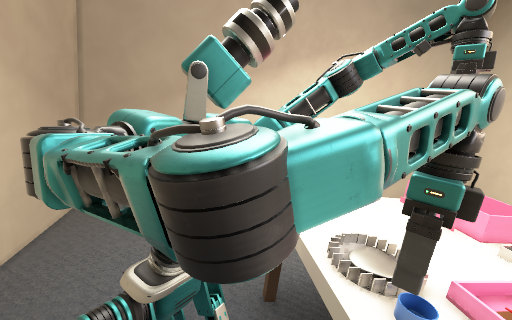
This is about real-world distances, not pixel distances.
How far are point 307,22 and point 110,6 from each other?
179.4cm

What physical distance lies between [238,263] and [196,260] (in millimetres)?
24

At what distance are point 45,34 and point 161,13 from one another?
35.60 inches

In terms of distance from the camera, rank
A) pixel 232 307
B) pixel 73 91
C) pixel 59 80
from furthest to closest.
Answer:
1. pixel 73 91
2. pixel 59 80
3. pixel 232 307

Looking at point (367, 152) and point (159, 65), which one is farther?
point (159, 65)

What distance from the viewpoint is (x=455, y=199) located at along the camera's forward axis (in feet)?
0.866

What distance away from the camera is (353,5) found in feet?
8.226

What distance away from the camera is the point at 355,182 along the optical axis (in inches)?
6.47

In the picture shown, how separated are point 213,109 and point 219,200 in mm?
2509

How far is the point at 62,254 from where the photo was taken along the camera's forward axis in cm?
176.0

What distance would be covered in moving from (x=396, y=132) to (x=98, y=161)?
0.218 metres

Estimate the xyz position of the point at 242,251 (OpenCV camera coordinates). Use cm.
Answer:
(-0.7, 4.8, 13.2)

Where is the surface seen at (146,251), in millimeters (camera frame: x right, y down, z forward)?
(-832, 696, 1914)

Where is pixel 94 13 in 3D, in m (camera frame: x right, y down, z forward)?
(-1.398, -1.268, 2.180)

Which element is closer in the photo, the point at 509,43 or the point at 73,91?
the point at 73,91

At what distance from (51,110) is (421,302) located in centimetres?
250.7

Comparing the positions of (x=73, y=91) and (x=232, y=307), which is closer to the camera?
(x=232, y=307)

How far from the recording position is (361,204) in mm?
172

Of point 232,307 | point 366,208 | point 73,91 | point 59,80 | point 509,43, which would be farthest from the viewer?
point 509,43

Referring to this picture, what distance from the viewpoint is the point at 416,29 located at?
1.921ft

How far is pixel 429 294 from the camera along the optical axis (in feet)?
2.498

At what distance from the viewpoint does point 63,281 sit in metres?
1.532

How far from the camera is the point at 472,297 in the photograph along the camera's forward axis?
682 mm
